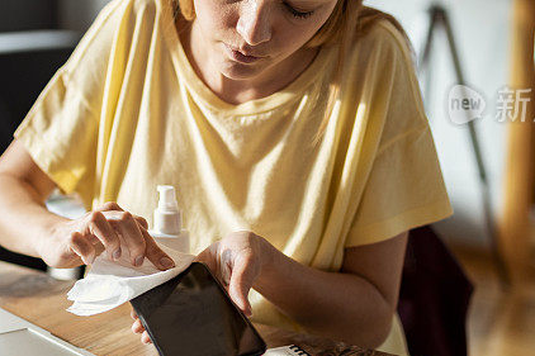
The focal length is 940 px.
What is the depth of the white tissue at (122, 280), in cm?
83.8
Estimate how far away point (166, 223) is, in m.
0.960
